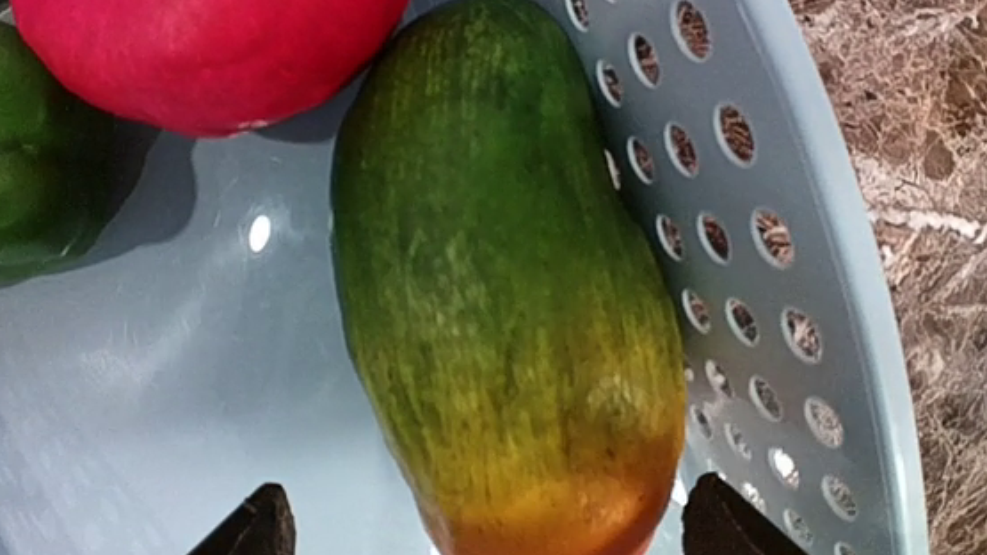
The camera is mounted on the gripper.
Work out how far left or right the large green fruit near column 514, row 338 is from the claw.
right: 0.3 cm

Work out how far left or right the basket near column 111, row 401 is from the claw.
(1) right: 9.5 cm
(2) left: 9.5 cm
2

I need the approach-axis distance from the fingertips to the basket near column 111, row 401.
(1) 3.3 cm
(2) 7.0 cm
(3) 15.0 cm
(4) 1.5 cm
1

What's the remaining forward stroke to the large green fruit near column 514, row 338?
0.8 cm

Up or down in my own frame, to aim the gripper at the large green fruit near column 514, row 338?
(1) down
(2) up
2

